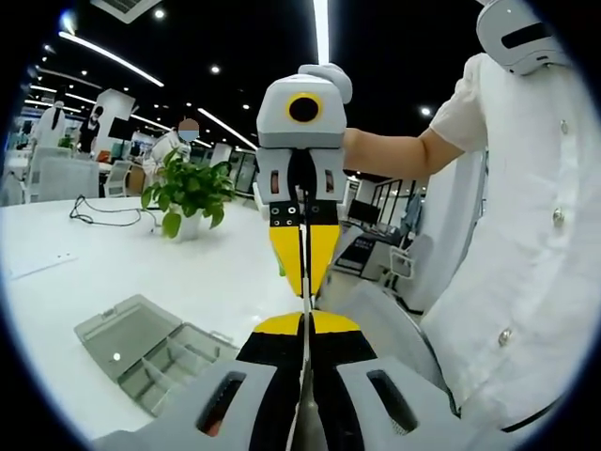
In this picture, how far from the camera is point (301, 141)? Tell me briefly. It's roughly 6.4 inches from the lens.
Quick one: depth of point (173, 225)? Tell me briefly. 21.1 inches or so.
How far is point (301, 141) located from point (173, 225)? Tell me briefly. About 22.4 inches apart.
